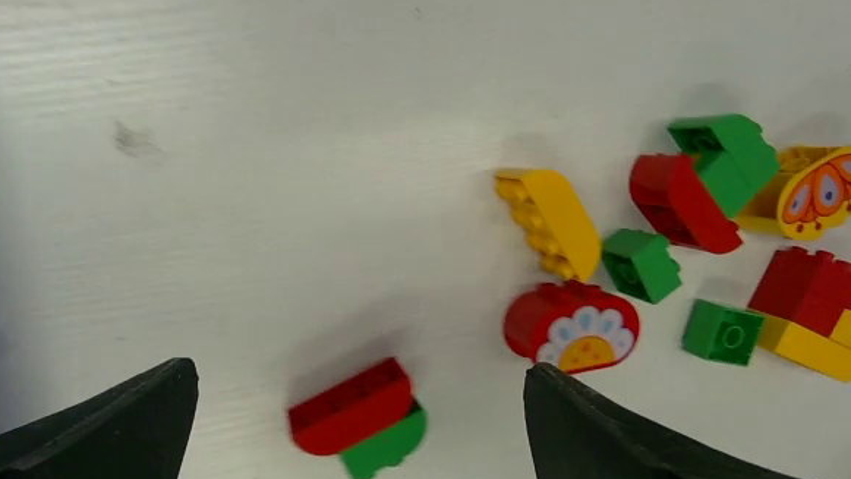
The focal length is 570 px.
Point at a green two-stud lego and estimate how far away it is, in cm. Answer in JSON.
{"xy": [736, 163], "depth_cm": 28.1}
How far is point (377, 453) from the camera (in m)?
0.277
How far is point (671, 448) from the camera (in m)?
0.089
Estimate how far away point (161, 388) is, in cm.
12.6
